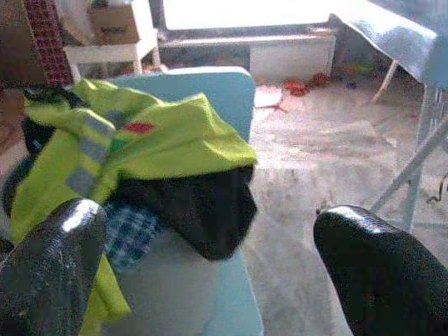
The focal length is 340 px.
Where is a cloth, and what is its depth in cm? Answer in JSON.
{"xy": [133, 225], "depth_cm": 30.9}
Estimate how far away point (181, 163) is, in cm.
35.3
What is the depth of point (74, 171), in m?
0.311
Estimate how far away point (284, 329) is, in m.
0.911
